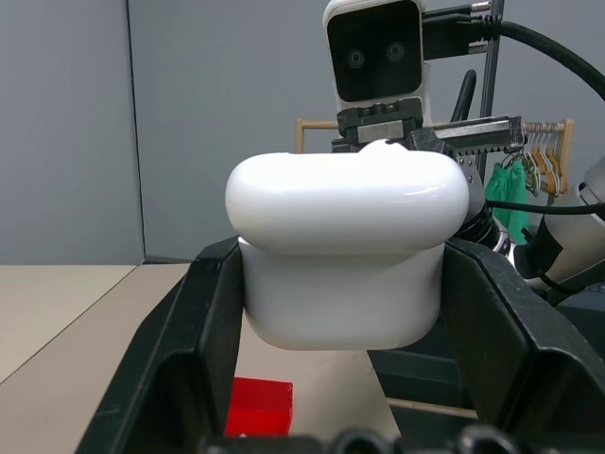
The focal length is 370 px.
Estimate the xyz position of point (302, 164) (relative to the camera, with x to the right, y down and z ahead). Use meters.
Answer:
(0.000, -0.013, 0.077)

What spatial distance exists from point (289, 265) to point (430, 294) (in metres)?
0.034

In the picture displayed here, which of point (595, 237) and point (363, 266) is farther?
point (595, 237)

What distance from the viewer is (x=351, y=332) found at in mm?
91

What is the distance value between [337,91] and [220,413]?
15.3 cm

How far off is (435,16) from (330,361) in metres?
0.336

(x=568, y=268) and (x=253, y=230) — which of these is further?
(x=568, y=268)

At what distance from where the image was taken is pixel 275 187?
0.074 meters

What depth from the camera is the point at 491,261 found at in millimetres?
75

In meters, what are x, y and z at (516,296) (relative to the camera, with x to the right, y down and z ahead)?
(0.038, 0.012, 0.066)

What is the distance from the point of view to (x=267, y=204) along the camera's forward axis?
7.4 cm

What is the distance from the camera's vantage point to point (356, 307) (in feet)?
0.295

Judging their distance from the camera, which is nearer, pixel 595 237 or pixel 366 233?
pixel 366 233

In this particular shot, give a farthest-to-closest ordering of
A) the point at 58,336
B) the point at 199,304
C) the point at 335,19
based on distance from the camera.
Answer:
1. the point at 58,336
2. the point at 335,19
3. the point at 199,304

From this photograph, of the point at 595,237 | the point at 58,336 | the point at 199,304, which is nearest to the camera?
the point at 199,304

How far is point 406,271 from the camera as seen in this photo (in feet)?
0.287

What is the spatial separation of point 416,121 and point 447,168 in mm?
101

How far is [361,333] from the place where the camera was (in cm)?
9.1

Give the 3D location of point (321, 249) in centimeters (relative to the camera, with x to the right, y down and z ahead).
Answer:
(0.4, 0.4, 8.0)

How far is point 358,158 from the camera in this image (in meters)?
0.078

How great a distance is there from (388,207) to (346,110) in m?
0.115

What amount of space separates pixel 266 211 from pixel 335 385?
0.328 m

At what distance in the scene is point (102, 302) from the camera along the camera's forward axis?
21.52 inches
